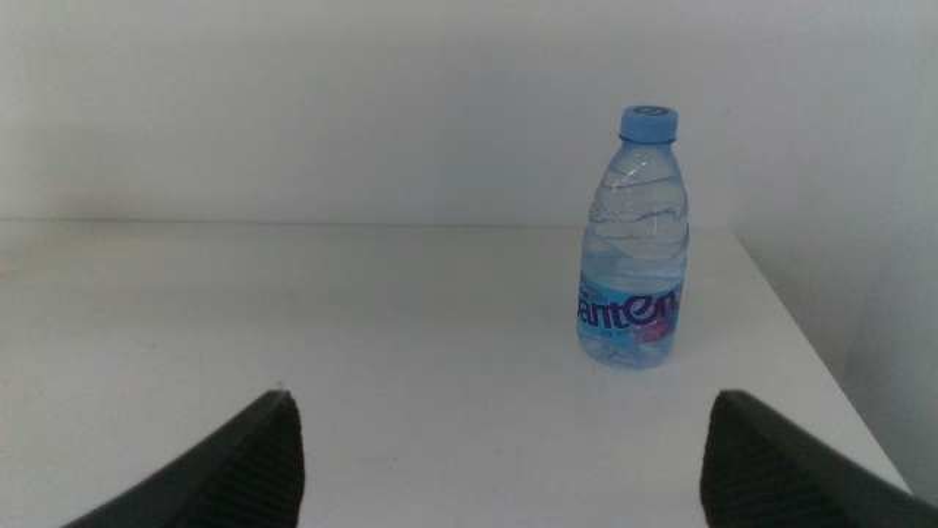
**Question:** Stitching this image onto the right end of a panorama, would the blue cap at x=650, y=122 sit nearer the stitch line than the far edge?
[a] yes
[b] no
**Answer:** [b]

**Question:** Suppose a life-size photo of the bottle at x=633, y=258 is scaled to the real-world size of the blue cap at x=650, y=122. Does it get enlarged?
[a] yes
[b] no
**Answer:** [b]

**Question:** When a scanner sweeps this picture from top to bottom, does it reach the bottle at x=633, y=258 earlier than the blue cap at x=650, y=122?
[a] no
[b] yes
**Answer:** [a]

